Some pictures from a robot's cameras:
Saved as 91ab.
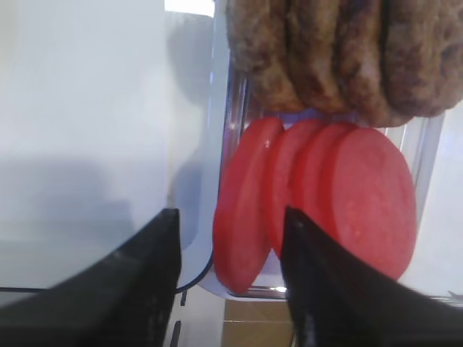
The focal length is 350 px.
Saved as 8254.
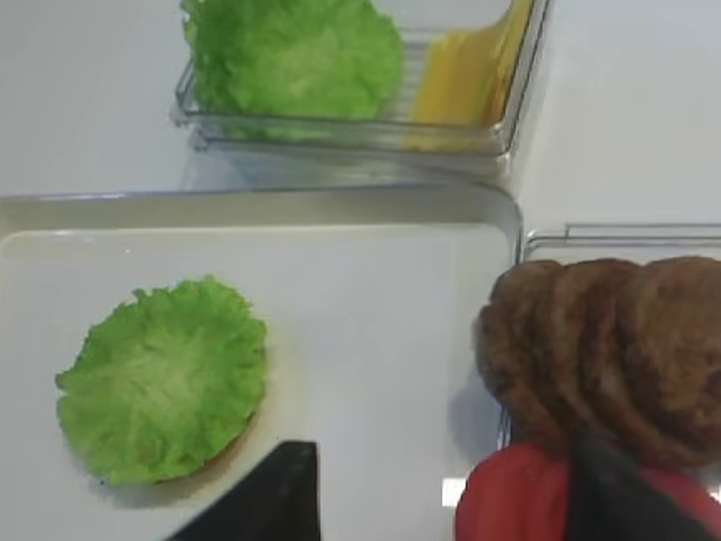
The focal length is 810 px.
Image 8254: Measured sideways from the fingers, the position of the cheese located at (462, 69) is 1.4cm to the right.
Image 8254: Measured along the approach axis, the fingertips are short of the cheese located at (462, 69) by 37.6cm.
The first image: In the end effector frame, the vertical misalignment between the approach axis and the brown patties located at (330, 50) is 5.8cm up.
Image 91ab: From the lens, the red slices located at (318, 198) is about 15.9cm away.
